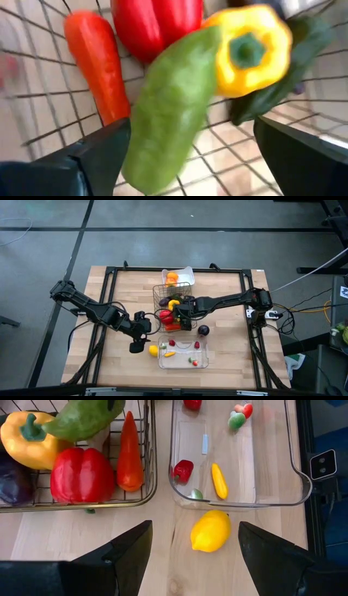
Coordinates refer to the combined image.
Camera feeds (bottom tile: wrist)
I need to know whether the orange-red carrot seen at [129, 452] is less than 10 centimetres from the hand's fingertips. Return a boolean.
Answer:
False
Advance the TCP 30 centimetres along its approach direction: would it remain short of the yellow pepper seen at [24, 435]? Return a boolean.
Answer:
False
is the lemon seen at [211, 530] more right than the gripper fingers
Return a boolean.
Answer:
True
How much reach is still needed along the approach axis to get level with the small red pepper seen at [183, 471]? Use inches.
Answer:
7.2 inches.
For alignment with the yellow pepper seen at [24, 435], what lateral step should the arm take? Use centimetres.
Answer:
Left by 20.6 centimetres.
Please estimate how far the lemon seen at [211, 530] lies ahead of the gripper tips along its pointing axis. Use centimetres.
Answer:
12.4 centimetres.
